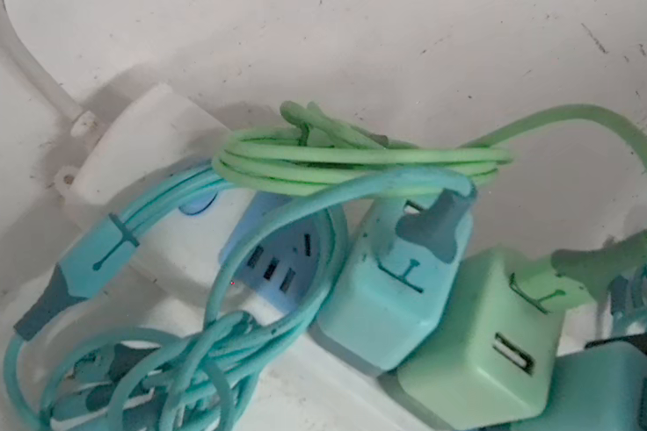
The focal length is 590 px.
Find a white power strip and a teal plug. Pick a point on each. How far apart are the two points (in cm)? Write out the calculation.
White power strip: pixel (163, 132), depth ≈ 20.3 cm
Teal plug: pixel (385, 304), depth ≈ 14.9 cm
Offset in the image plane ≈ 7.5 cm
Depth offset = 20.3 - 14.9 = 5.4 cm
Distance = √(offset in the image plane² + depth offset²) = √(7.5² + 5.4²) = 9.2 cm
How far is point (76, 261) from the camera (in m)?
0.173
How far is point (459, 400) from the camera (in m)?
0.160
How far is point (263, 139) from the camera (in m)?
0.175
